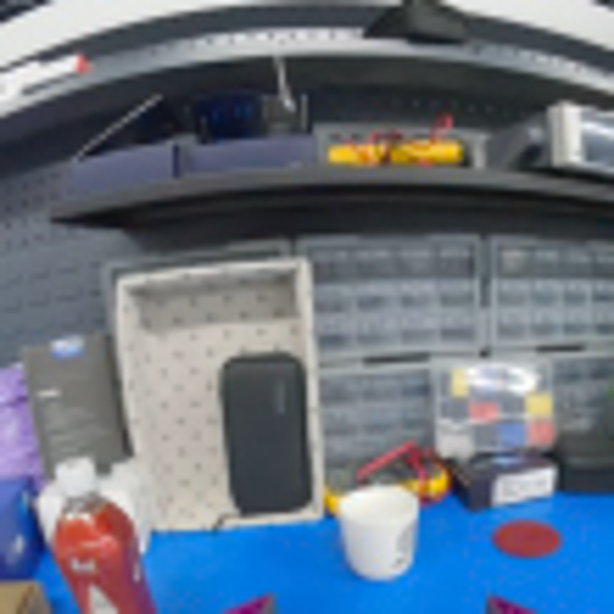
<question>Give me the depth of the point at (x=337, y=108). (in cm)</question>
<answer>84.3 cm.</answer>
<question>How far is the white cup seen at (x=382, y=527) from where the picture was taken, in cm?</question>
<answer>45.1 cm.</answer>
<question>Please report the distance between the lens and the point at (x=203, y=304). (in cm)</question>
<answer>67.8 cm.</answer>
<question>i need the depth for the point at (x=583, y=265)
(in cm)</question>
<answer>72.6 cm.</answer>
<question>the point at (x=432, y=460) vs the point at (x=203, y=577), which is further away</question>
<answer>The point at (x=432, y=460).</answer>
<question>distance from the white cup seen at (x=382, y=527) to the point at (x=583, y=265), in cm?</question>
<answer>56.3 cm.</answer>
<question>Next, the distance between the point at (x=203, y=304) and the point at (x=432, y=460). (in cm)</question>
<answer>40.4 cm.</answer>
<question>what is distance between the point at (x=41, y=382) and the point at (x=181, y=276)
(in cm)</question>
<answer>25.4 cm.</answer>
